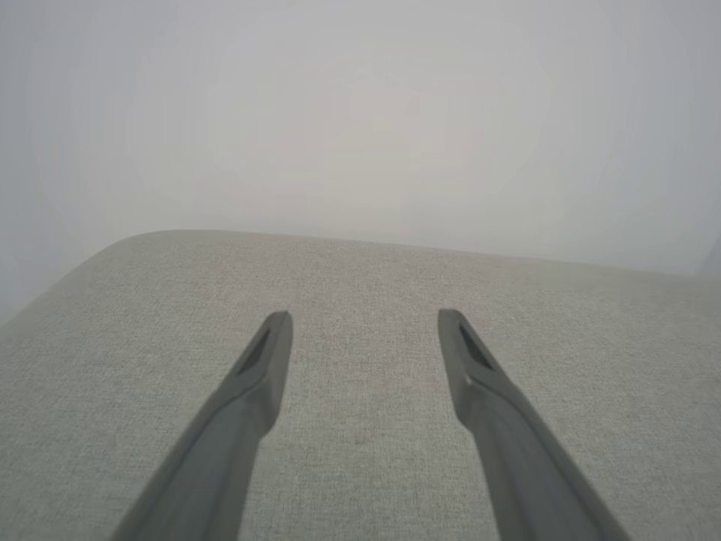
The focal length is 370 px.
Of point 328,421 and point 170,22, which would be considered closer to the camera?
point 328,421

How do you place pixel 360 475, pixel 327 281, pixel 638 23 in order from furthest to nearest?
pixel 638 23 > pixel 327 281 > pixel 360 475

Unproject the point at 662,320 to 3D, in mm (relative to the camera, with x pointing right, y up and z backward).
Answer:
(261, -43, -305)

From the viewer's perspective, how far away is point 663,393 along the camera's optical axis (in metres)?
0.24

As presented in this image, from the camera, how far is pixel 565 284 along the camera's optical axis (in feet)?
1.13

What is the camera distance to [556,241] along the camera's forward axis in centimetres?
68.8

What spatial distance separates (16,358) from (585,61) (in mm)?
740

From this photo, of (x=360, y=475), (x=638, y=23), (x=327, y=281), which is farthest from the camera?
(x=638, y=23)

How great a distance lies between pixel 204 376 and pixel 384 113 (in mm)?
462

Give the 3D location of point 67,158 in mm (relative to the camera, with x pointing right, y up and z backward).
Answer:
(-486, 186, -600)

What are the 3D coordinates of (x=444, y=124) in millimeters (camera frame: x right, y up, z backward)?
(132, 231, -570)

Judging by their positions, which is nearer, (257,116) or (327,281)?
(327,281)

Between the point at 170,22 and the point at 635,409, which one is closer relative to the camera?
the point at 635,409

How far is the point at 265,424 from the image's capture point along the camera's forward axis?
0.273 feet

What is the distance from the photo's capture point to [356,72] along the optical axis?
1.736 feet

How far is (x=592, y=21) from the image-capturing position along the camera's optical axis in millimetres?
485

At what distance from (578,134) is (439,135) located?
9.00 inches

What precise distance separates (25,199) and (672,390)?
3.042 ft

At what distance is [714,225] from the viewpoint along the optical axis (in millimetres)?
664

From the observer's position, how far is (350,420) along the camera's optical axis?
0.747ft

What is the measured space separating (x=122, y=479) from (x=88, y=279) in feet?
0.75

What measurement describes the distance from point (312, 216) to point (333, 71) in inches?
9.25

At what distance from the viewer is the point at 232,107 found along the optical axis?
555 mm
